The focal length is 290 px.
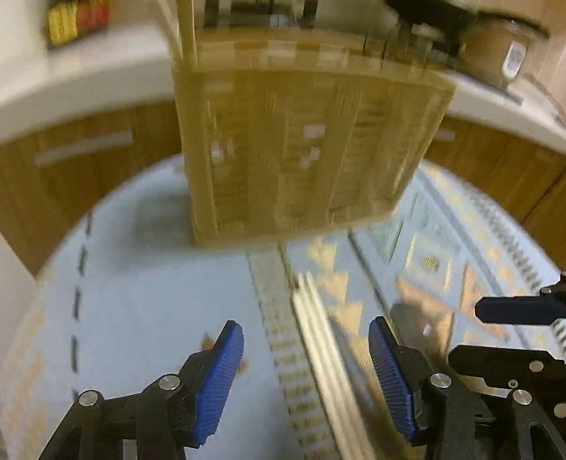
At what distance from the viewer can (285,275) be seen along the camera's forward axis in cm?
21.6

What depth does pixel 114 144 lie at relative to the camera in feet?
0.96

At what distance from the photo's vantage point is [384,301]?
0.21 metres

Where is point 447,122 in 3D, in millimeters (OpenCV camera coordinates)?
(260, -180, 391)

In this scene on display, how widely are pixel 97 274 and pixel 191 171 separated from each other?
0.12 metres

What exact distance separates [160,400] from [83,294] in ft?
0.57

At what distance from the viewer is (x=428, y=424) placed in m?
0.06

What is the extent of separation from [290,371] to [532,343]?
236 mm

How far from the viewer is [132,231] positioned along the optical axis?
23.2cm

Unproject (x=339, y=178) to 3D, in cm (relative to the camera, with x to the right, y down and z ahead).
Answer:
(3.9, -3.7, 20.1)

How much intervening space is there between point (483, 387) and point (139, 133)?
0.42 meters

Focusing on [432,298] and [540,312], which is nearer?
[540,312]

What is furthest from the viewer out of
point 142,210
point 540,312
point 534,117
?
point 534,117

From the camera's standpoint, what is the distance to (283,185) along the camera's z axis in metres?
0.19

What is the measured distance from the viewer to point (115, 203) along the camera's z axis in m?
0.25

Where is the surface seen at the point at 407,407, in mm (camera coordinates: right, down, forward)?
(34, 49, 64)

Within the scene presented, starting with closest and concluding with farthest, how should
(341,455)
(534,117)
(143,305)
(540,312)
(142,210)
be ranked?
(540,312)
(341,455)
(143,305)
(142,210)
(534,117)

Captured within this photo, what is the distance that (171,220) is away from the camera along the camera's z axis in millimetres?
244

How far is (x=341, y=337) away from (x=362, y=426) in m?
0.06

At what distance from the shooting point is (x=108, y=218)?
24.0 centimetres

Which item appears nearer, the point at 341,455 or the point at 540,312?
the point at 540,312

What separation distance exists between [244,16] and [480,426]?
1.962 feet

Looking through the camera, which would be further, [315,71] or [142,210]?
[142,210]
